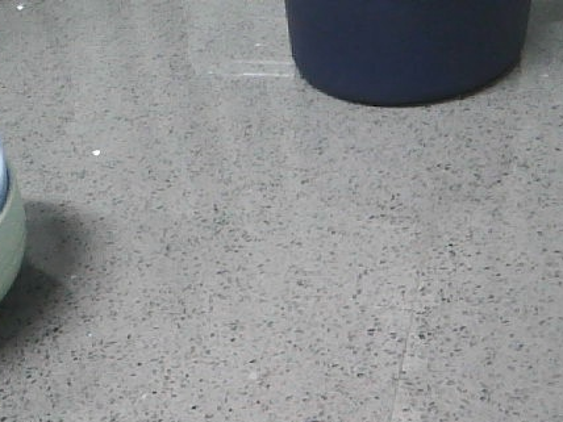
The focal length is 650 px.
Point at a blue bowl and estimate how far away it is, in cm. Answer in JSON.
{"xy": [367, 51], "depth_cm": 38.7}
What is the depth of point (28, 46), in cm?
53.4
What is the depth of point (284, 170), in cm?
37.9
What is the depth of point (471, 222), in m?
0.330
